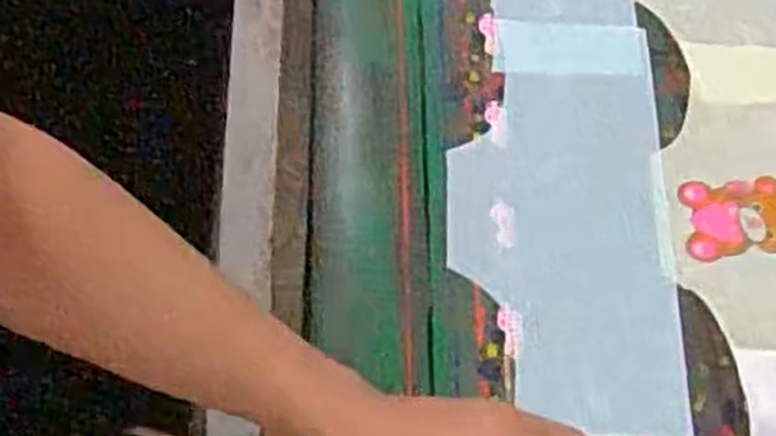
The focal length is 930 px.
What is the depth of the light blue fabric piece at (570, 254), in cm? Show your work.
Edges: (539, 22), (586, 434)
True span: about 29.0 cm
Apparent span = sqrt((586 - 539)^2 + (434 - 22)^2) = 415 px
Depth = focal length * true span / apparent span = 930 * 29.0 / 415 = 65.0 cm
